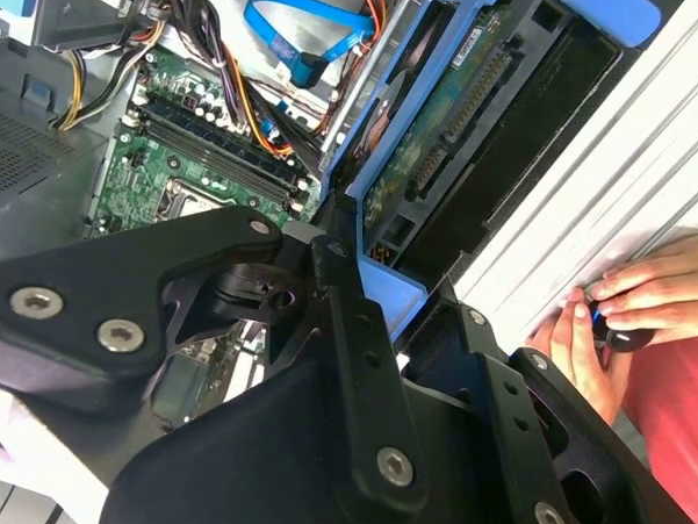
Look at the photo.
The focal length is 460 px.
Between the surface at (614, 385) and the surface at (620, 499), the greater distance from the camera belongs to the surface at (614, 385).
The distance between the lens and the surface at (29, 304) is 66 mm.
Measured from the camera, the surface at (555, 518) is 70 mm away.
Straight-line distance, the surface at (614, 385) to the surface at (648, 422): 214 mm.
